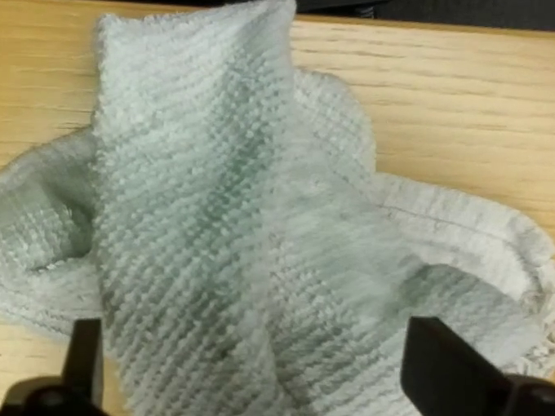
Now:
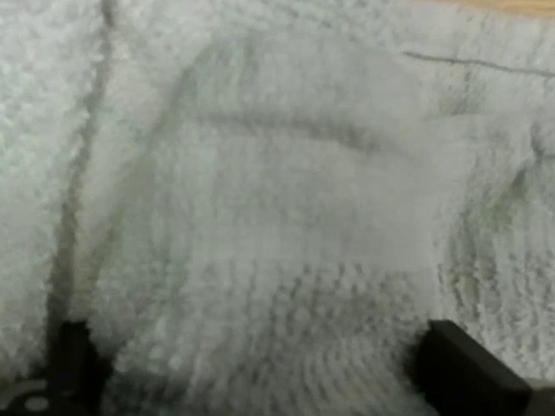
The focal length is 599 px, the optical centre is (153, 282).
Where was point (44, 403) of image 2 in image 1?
on the gripper
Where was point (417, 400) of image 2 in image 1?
moved
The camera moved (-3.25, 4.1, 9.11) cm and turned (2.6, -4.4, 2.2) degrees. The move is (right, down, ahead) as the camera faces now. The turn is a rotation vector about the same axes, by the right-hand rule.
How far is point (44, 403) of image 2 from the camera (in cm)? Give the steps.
In image 1: it moves with the camera, so can't triangulate
Estimated depth ≈ 11.4 cm
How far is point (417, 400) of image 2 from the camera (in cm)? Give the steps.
In image 1: it moved, so can't triangulate
Estimated depth ≈ 14.0 cm
